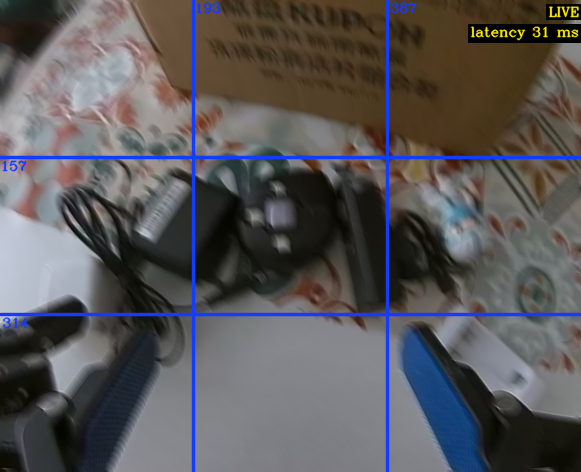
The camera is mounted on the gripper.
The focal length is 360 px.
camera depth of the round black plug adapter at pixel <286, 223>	0.18 m
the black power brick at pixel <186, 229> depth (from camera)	0.18 m
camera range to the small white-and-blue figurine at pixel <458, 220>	0.17 m
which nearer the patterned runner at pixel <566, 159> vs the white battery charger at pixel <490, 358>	the white battery charger
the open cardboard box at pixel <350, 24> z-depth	0.15 m
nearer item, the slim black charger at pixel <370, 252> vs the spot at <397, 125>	the slim black charger at pixel <370, 252>
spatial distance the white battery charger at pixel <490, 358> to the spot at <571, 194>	0.14 m
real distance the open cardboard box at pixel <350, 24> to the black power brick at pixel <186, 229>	0.13 m
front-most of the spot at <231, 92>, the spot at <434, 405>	the spot at <434, 405>
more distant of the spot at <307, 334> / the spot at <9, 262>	the spot at <9, 262>
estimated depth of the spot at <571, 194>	0.20 m
